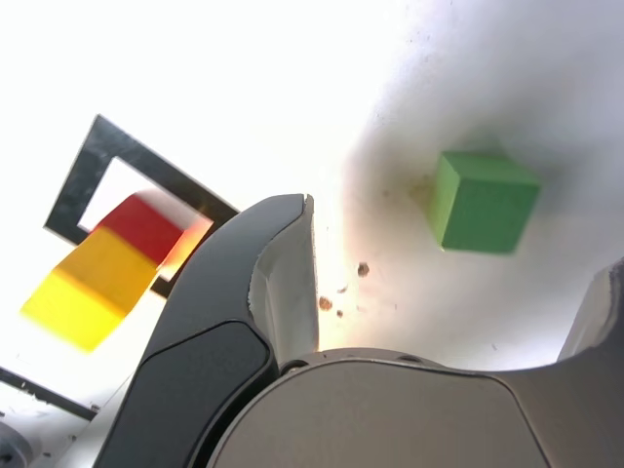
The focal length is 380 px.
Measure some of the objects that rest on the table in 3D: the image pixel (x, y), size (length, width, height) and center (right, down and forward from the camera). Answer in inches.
- green cube: [479, 203], [1.5, 1.5, 1.7], [3.4, -0.8, 7.9] in

